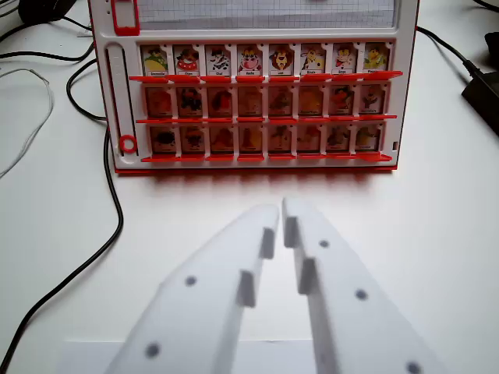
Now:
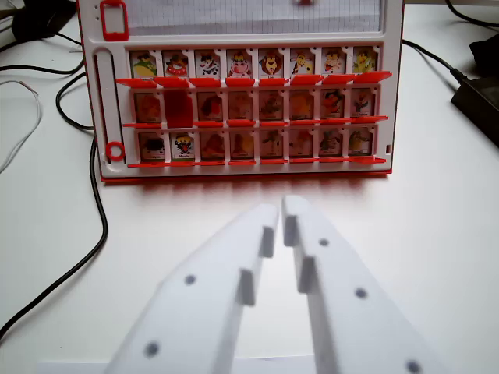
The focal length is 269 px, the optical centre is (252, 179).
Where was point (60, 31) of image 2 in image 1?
[67, 14]
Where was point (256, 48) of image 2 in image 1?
[266, 44]
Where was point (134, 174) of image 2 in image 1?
[146, 167]
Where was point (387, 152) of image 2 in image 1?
[394, 148]
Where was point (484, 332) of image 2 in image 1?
[475, 325]
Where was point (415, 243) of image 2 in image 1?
[415, 239]
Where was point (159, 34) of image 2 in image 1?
[170, 28]
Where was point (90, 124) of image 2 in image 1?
[103, 114]
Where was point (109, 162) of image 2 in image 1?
[122, 154]
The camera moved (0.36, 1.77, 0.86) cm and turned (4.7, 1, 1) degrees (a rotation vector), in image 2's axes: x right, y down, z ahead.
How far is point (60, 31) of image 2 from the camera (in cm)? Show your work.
In image 1: (67, 14)
Lens distortion: small
Without the rotation = (67, 14) rotated by (-4.7, -1, -1) degrees = (66, 44)
Parallax in y = 44 - 31 = 13 px
Pixels from centre = 44 - 179 = -135 px
Depth = (focal length · move down - pixels from centre · move ahead) / parallax = (269 · 1.77 - (-135) · 0.86) / 13 = (476.13 - (-116.1)) / 13 = 592.23 / 13 = 45.6 cm
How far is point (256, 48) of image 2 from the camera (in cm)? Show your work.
In image 1: (266, 44)
Lens distortion: small
Without the rotation = (266, 44) rotated by (-4.7, -1, -1) degrees = (259, 70)
Parallax in y = 70 - 48 = 22 px
Pixels from centre = 70 - 179 = -109 px
Depth = (focal length · move down - pixels from centre · move ahead) / parallax = (269 · 1.77 - (-109) · 0.86) / 22 = (476.13 - (-93.74)) / 22 = 569.87 / 22 = 25.9 cm
